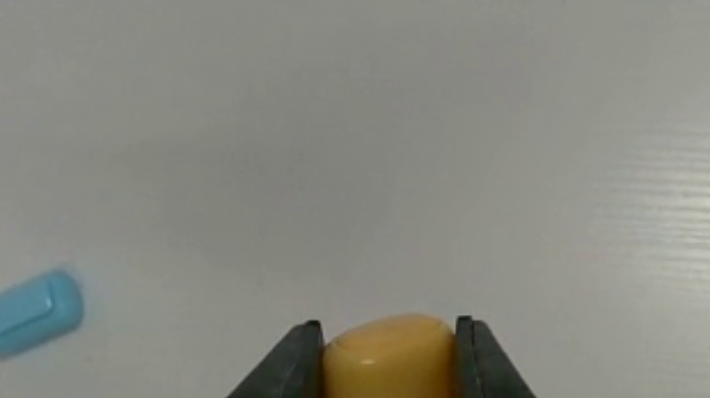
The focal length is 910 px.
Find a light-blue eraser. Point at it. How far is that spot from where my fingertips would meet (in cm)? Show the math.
Where the fingertips would meet: at (391, 347), depth ≈ 14.9 cm
Light-blue eraser: at (40, 309), depth ≈ 35.6 cm
Forward = object depth − fingertip depth = 35.6 − 14.9 = 20.7 cm
Right of the fingertips ≈ -14.6 cm
Down from the fingertips ≈ 1.2 cm
Distance = √(forward² + right² + down²) = √(20.7² + (-14.6)² + 1.2²) = 25.4 cm
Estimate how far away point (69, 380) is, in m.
0.36
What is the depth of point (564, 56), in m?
0.35
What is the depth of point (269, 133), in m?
0.37
